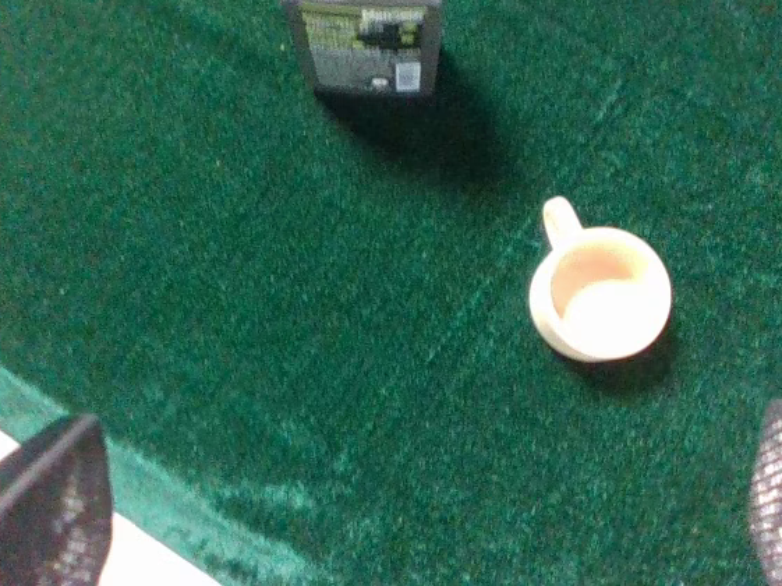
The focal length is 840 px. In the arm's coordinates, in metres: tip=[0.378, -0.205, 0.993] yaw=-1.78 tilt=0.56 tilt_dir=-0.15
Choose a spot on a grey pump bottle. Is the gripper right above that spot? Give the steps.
Grey pump bottle: pixel (363, 3)
Spot straight below the gripper: (432, 419)
Offset right in the picture ~ -0.024 m
Offset up in the picture ~ 0.158 m
Picture right, in the arm's axes = (cos(yaw), sin(yaw)) = (cos(-1.78), sin(-1.78)) = (-0.208, -0.978)
Picture up, in the arm's axes = (-sin(yaw), cos(yaw)) = (0.978, -0.208)
Move = offset right * picture right + offset up * picture up = -0.024 * (-0.208, -0.978) + 0.158 * (0.978, -0.208) = (0.160, -0.009) m
New position = tip + move = (0.378, -0.205) + (0.160, -0.009) = (0.538, -0.214) m
Length of the move = sqrt(0.160**2 + (-0.009)**2) = 0.160 m
Lined up (within 0.02 m)? 0.160 >= 0.02, so no
